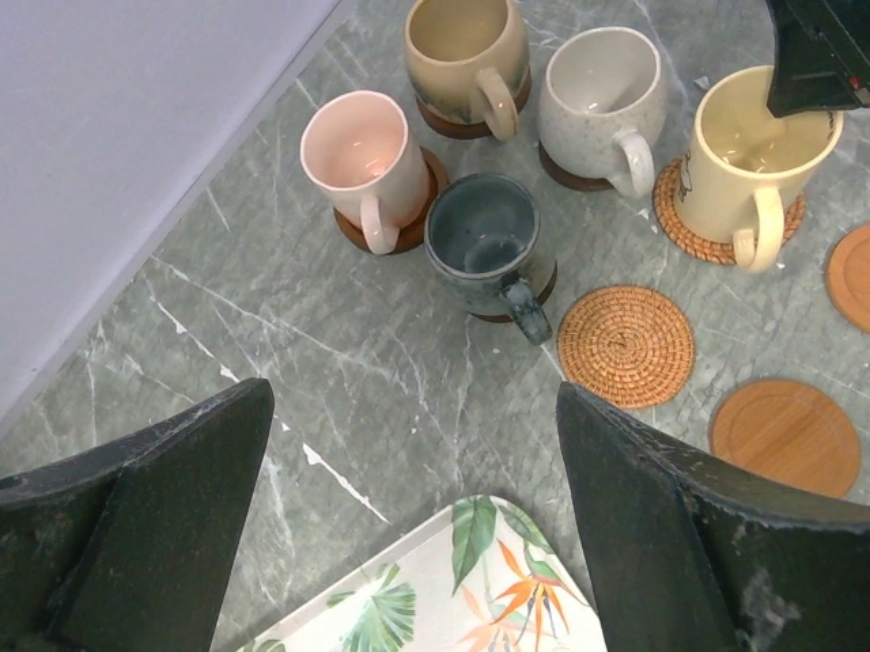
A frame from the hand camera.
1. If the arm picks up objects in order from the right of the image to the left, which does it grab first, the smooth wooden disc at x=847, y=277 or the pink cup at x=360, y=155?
The smooth wooden disc.
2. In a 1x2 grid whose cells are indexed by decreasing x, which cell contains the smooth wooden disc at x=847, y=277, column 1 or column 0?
Column 0.
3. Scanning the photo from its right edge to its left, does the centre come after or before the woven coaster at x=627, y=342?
After.
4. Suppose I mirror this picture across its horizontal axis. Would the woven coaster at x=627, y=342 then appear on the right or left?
Right.
